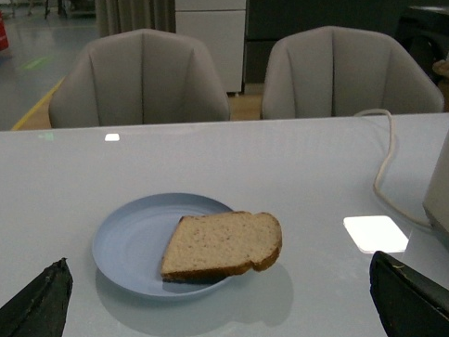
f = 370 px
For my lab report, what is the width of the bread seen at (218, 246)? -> Approximately 13.7 cm.
